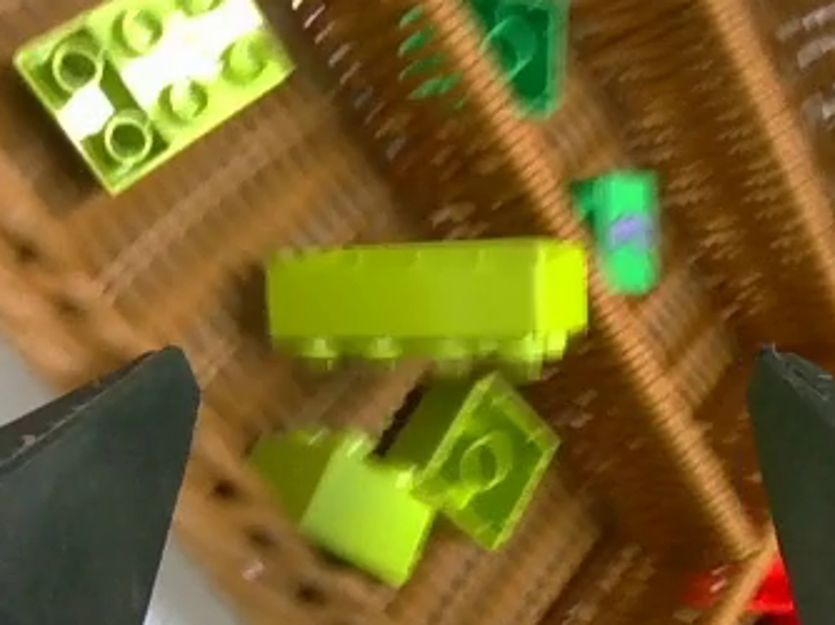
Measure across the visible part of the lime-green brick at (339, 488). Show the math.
Real size ~ 4.1 cm
Edge pixels: (279, 435), (419, 559)
Apparent size = sqrt((419 - 279)**2 + (559 - 435)**2) = 187 px
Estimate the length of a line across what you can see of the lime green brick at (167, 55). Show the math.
Real size ~ 4.9 cm
Edge pixels: (61, 127), (250, 0)
Apparent size = sqrt((250 - 61)**2 + (127 - 0)**2) = 228 px
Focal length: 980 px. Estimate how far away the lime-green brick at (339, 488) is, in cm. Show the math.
Distance from the camera = focal length * real size / apparent size = 980 * 4.1 / 187 = 21.5 cm
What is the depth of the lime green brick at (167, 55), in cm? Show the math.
Distance from the camera = focal length * real size / apparent size = 980 * 4.9 / 228 = 21.1 cm
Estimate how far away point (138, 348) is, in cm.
16.1
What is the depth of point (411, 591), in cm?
25.4
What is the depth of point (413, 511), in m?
0.22
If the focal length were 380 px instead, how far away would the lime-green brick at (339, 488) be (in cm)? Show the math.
Distance from the camera = focal length * real size / apparent size = 380 * 4.1 / 187 = 8.3 cm
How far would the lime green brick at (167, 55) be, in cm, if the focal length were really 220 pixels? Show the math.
Distance from the camera = focal length * real size / apparent size = 220 * 4.9 / 228 = 4.7 cm
